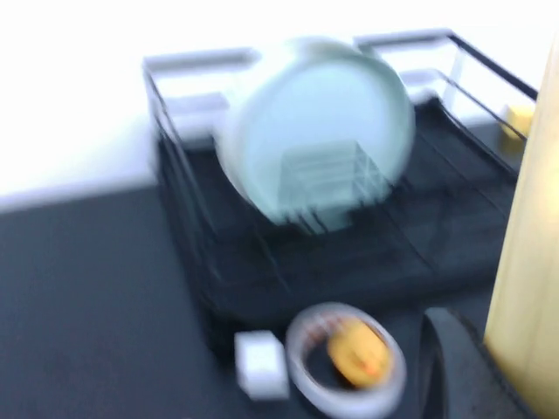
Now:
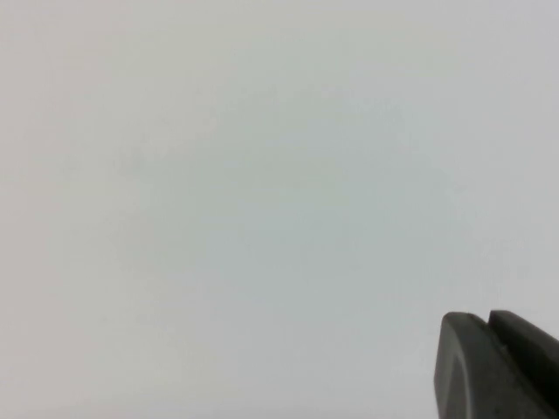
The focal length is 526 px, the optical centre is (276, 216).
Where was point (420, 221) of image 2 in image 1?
out of view
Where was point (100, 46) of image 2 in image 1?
out of view
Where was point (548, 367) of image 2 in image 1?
on the gripper
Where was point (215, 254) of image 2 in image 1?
out of view
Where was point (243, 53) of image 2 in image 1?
out of view
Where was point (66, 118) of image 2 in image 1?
out of view
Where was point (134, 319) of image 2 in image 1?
out of view
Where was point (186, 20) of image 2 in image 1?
out of view
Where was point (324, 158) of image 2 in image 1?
out of view
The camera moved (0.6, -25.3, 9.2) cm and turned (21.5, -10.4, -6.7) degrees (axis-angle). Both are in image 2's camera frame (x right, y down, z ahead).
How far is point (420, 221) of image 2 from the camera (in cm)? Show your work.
In image 1: out of view, so can't triangulate
Estimated depth ≈ 35.7 cm
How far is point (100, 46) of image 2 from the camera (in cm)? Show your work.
In image 1: out of view, so can't triangulate
Estimated depth ≈ 34.9 cm
